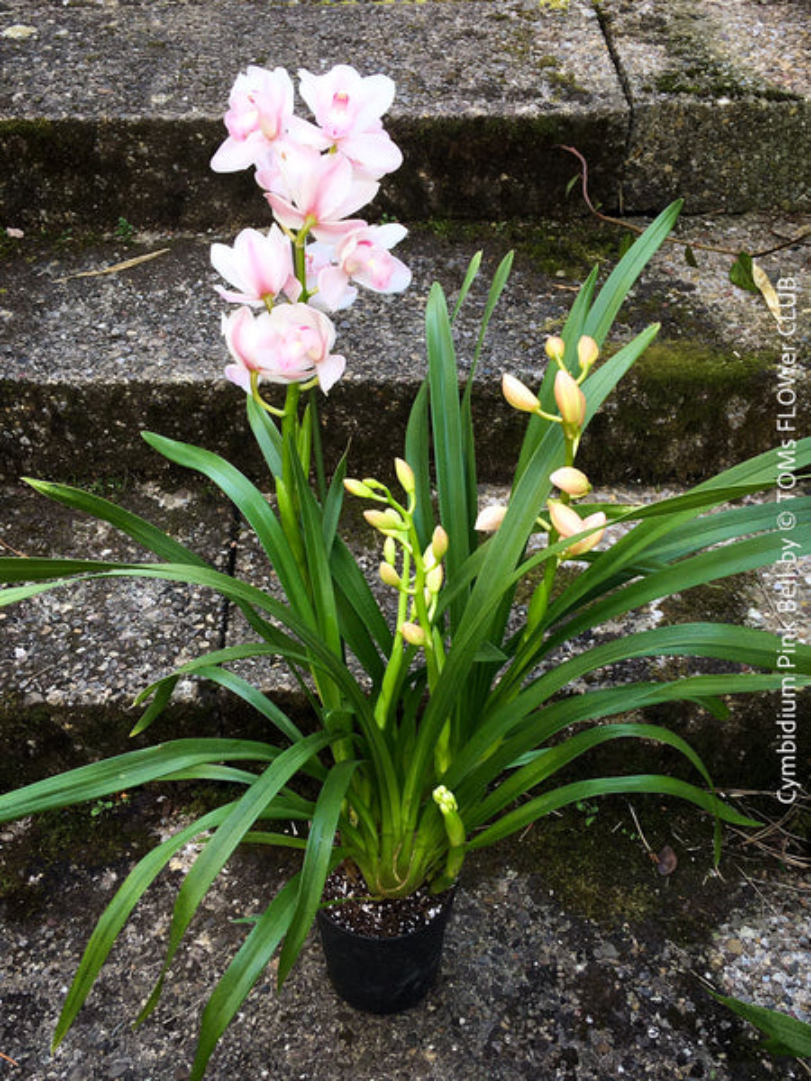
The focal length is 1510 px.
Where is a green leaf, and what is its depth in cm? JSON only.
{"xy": [447, 436], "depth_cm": 151.9}
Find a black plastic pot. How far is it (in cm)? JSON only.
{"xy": [384, 962], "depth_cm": 153.5}
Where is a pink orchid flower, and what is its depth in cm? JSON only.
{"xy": [282, 346], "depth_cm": 126.0}
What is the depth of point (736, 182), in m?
2.180
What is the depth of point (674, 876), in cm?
175.4
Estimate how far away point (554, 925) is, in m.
1.704
